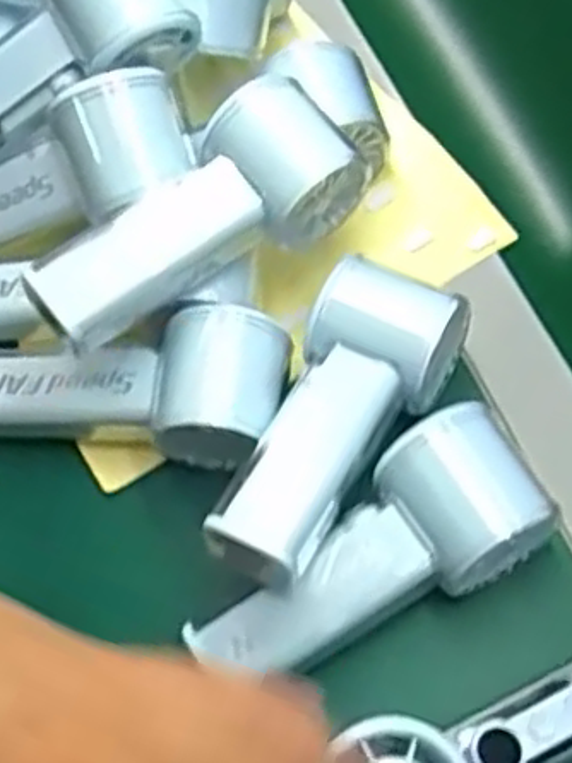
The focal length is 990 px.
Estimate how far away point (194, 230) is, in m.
0.42
